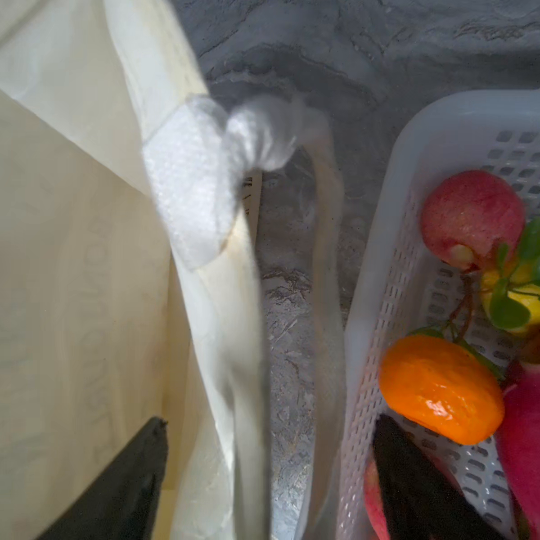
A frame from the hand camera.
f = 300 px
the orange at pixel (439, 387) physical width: 45 millimeters.
